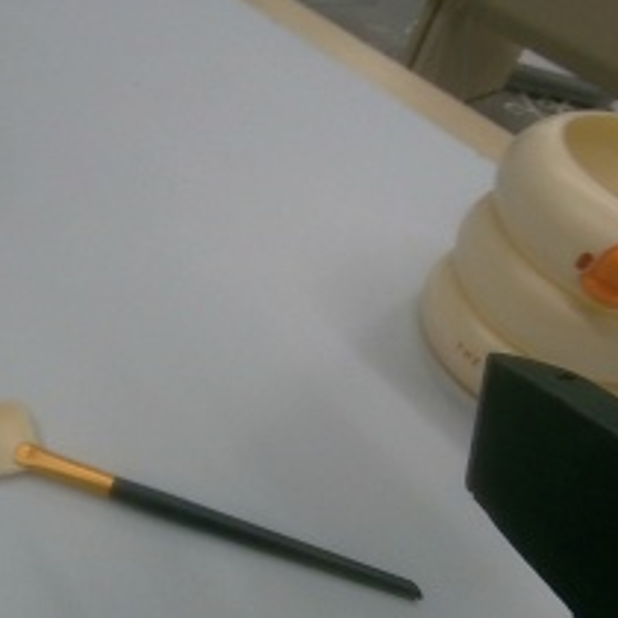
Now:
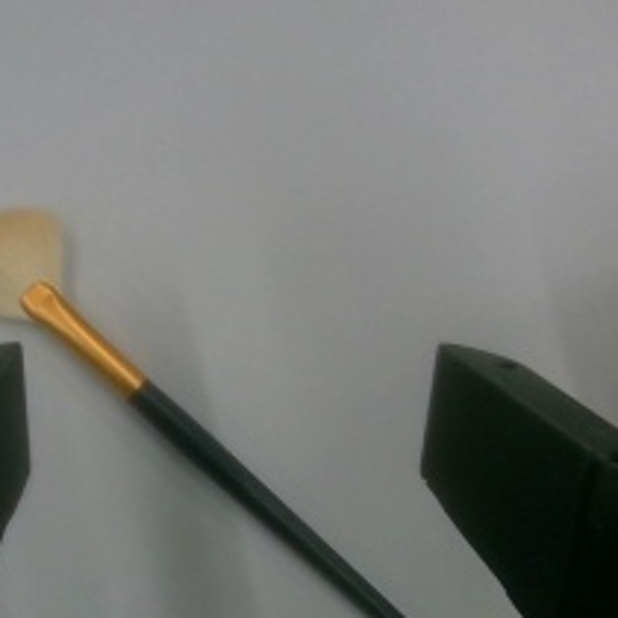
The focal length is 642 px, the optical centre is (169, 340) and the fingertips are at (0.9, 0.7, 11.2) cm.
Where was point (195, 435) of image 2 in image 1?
[166, 500]
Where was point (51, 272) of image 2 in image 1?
[26, 435]
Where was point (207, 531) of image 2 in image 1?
[193, 563]
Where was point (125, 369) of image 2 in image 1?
[98, 475]
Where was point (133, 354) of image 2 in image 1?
[104, 468]
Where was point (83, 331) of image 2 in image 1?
[62, 461]
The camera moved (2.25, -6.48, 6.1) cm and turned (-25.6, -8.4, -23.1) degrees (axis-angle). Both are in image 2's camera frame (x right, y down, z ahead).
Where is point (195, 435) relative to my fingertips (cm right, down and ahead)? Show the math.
Match in image 1: (166, 500)
Lens distortion: small
Without the rotation = (166, 500) rotated by (25.6, 8.4, 23.1) degrees = (255, 221)
Parallax in y = 221 − 435 = -214 px
Pixels from centre = 221 − 340 = -119 px
Depth = (focal length × move down − pixels from centre × move ahead) ÷ parallax = (642 × (-6.48) − (-119) × 6.1) ÷ (-214) = (-4160.16 − (-725.9)) ÷ (-214) = -3434.26 ÷ (-214) = 16.0 cm
Right of the camera = (x − centre x) × depth ÷ focal length = (195 − 169) × 16.0 ÷ 642 = 0.6 cm
Down from the camera = (y − centre y) × depth ÷ focal length = (435 − 340) × 16.0 ÷ 642 = 2.4 cm
From the fingertips = (right, down, depth) − fingertips = (0.6, 2.4, 16.0) − (0.9, 0.7, 11.2) = (-0.3, 1.7, 4.8) cm
Between the fingers? no
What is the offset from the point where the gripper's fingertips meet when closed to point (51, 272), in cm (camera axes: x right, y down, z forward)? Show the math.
Match in image 1: (26, 435)
Lens distortion: small
Without the rotation = (26, 435) rotated by (25.6, 8.4, 23.1) degrees = (149, 102)
Parallax in y = 102 − 272 = -170 px
Pixels from centre = 102 − 340 = -238 px
Depth = (focal length × move down − pixels from centre × move ahead) ÷ parallax = (642 × (-6.48) − (-238) × 6.1) ÷ (-170) = (-4160.16 − (-1451.8)) ÷ (-170) = -2708.36 ÷ (-170) = 15.9 cm
Right of the camera = (x − centre x) × depth ÷ focal length = (51 − 169) × 15.9 ÷ 642 = -2.9 cm
Down from the camera = (y − centre y) × depth ÷ focal length = (272 − 340) × 15.9 ÷ 642 = -1.7 cm
From the fingertips = (right, down, depth) − fingertips = (-2.9, -1.7, 15.9) − (0.9, 0.7, 11.2) = (-3.8, -2.4, 4.7) cm
Between the fingers? no
